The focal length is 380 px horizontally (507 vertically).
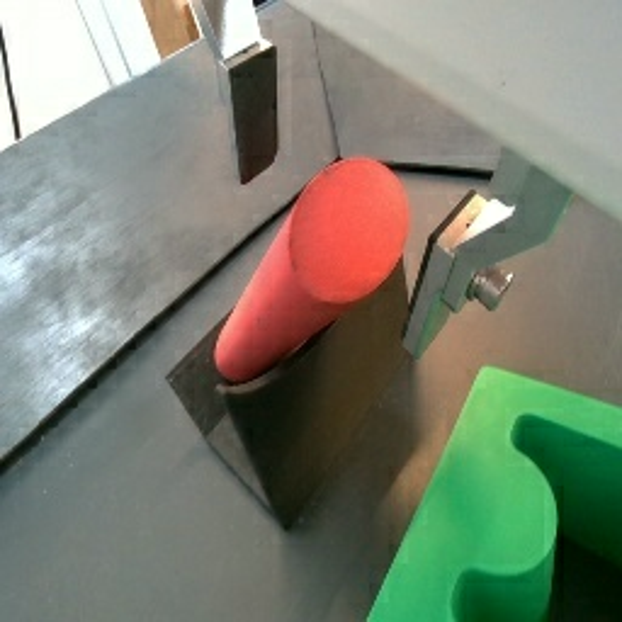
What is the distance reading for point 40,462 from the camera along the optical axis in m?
0.293

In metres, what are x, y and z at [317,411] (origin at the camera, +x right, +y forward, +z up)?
(0.007, 0.192, -0.037)

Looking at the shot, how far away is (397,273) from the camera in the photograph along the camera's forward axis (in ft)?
0.713

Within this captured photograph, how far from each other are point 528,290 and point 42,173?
0.433 m

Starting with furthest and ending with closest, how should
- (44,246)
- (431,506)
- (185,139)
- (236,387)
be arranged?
(185,139)
(44,246)
(236,387)
(431,506)

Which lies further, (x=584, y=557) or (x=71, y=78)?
(x=71, y=78)

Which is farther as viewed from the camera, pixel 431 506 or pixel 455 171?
pixel 455 171

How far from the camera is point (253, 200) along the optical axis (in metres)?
0.430

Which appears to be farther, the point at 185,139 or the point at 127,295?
the point at 185,139

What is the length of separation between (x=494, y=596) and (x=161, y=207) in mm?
379

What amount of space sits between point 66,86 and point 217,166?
0.982 ft

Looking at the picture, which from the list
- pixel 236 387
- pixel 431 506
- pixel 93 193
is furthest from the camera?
pixel 93 193

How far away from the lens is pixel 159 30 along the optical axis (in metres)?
2.279

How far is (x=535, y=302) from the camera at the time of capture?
0.235 meters

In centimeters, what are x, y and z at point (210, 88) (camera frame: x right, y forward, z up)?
(-11.3, 45.6, 20.4)

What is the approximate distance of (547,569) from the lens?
0.365ft

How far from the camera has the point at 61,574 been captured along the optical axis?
0.720 feet

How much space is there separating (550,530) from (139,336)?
346 mm

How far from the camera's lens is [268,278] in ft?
0.468

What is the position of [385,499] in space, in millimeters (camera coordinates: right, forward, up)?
(40, 187, -69)

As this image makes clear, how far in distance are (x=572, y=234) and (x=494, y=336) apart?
0.095m

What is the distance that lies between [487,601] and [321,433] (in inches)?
3.82

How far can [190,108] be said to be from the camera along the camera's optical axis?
0.441 metres
